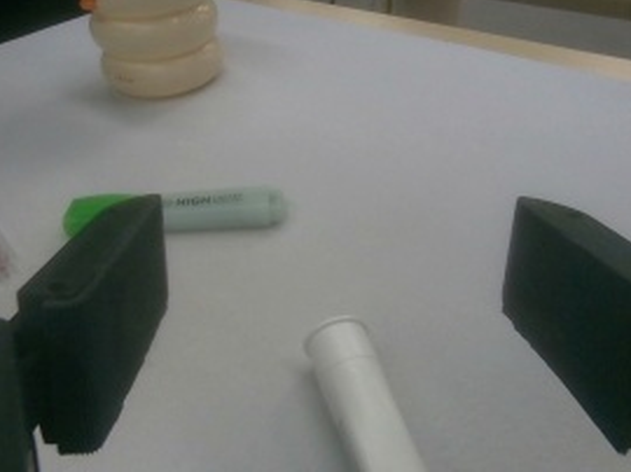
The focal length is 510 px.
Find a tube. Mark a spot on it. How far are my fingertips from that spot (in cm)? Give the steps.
Where the fingertips would meet: at (329, 221), depth ≈ 11.2 cm
Tube: at (368, 403), depth ≈ 17.0 cm
Forward = object depth - fingertip depth = 17.0 - 11.2 = 5.8 cm
Right of the fingertips ≈ 1.8 cm
Down from the fingertips ≈ 6.4 cm
Total distance = √(forward² + right² + down²) = √(5.8² + 1.8² + 6.4²) = 8.8 cm
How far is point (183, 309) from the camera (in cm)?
23.8
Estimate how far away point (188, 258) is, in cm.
26.5
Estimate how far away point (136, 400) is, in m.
0.202
